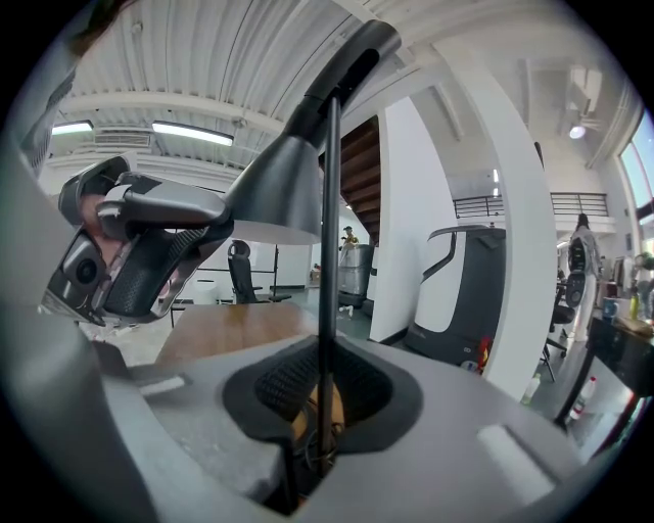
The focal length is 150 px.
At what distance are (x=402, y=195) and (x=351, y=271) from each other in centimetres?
152.5

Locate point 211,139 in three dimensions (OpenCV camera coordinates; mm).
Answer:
(-1609, -1664, 1469)

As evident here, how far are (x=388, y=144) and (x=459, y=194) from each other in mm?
6188

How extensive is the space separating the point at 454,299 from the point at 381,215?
0.838 metres

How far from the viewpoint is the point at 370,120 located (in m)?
1.459

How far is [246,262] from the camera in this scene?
1.253 m

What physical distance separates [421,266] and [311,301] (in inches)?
78.36

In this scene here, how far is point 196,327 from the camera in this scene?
1.523 feet

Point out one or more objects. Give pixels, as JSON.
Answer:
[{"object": "lamp stem", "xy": [330, 254]}]

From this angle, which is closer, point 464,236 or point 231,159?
point 464,236

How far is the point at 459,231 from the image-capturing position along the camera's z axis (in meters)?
0.908

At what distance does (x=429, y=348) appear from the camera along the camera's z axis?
95.9 cm

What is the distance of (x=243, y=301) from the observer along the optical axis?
1.361m

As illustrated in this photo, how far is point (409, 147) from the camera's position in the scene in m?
1.410

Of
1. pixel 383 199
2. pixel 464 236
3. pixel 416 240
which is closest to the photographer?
pixel 464 236

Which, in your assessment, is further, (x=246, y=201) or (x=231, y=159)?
(x=231, y=159)

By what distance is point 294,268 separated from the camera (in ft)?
12.535

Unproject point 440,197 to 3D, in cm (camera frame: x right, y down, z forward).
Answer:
(192.9, -108.8, 219.9)
